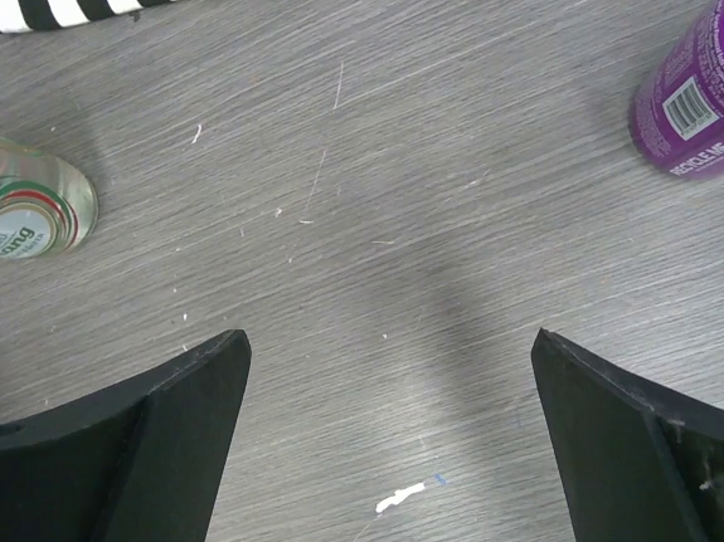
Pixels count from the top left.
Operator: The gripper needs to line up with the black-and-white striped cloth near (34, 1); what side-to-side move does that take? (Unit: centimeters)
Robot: left 22.2
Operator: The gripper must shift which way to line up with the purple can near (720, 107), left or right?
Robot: right
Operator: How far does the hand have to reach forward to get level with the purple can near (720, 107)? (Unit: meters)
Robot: 0.082
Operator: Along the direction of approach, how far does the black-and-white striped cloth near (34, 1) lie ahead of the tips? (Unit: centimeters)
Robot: 24.6
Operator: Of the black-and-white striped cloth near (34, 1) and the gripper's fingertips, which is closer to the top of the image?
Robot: the black-and-white striped cloth near (34, 1)
